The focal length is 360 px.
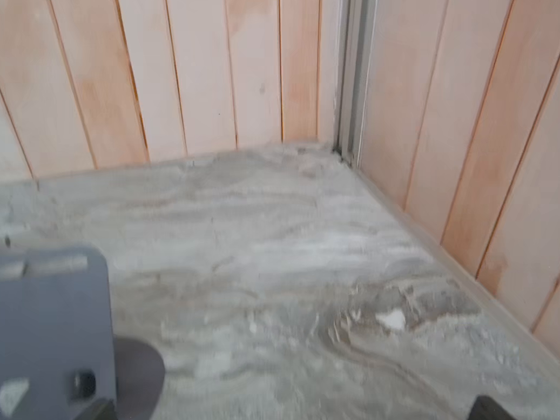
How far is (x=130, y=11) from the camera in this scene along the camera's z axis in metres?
0.412

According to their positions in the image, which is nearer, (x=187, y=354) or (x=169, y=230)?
(x=187, y=354)

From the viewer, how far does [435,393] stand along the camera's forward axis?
0.219 metres

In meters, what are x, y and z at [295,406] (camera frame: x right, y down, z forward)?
(0.009, 0.109, 0.215)

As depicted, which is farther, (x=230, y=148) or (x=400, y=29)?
(x=230, y=148)

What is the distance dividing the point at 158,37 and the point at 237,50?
0.094 m

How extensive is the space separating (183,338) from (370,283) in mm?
149

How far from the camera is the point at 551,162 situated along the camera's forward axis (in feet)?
0.901

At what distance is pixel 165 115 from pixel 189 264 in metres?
0.232

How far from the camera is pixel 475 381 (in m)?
0.224

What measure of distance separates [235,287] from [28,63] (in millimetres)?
337

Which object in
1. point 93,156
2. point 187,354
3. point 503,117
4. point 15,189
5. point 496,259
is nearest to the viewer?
point 187,354

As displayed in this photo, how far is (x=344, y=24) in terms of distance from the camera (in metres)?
0.466

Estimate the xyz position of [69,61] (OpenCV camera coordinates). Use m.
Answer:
(-0.237, -0.157, 0.416)

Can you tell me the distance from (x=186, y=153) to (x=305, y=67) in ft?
0.647

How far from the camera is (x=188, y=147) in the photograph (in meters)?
0.499

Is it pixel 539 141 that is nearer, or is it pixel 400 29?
pixel 539 141

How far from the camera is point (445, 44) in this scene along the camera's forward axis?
1.159 ft

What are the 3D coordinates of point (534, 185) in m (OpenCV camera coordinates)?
(0.209, -0.019, 0.291)

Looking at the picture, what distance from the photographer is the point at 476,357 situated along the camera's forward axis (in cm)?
23.8

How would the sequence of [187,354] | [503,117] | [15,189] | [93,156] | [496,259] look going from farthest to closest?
[93,156], [15,189], [496,259], [503,117], [187,354]

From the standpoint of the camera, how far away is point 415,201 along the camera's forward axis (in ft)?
1.458

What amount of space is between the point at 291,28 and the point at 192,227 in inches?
10.96
